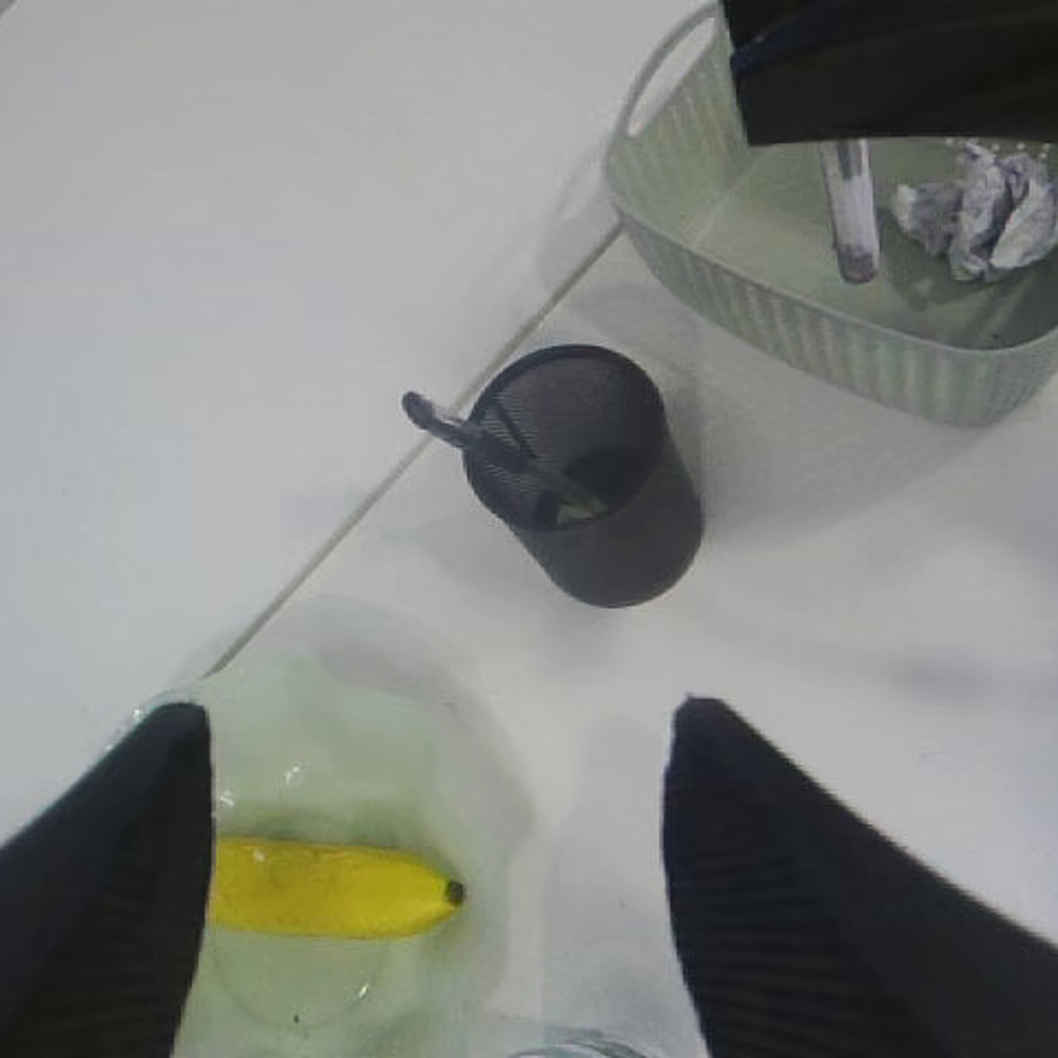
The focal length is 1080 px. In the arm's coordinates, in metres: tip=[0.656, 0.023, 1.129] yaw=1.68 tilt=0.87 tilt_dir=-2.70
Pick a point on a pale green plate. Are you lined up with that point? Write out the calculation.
Pale green plate: pixel (373, 730)
Where the gripper would land if lowered straight down: (757, 950)
Error right in the image ≈ -0.150 m
Error up in the image ≈ 0.089 m
Image right, in the arm's axes = (cos(yaw), sin(yaw)) = (cos(1.68), sin(1.68)) = (-0.109, 0.994)
Image up, in the arm's axes = (-sin(yaw), cos(yaw)) = (-0.994, -0.109)
Move = error right × image right + error up × image up = -0.150 × (-0.109, 0.994) + 0.089 × (-0.994, -0.109) = (-0.072, -0.159) m
New position = tip + move = (0.656, 0.023) + (-0.072, -0.159) = (0.584, -0.136) m
Length of the move = √((-0.072)² + (-0.159)²) = 0.175 m
Lined up (within 0.02 m)? 0.175 ≥ 0.02, so no
